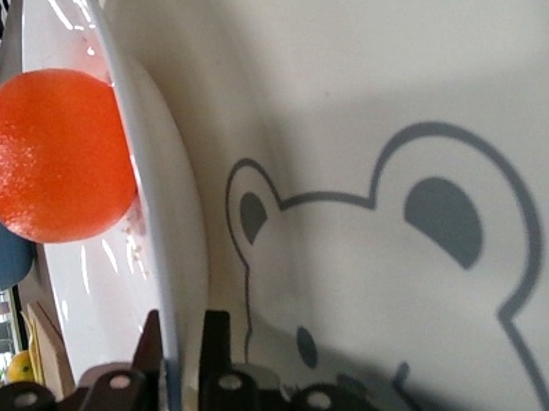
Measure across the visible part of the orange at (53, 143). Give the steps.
Real size ≈ 6.5 cm
Endpoints: (39, 70), (73, 239)
Apparent size = sqrt((73 - 39)^2 + (239 - 70)^2) = 172 px
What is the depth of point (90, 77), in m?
0.20
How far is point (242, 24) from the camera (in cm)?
14.5
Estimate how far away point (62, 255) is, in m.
0.32
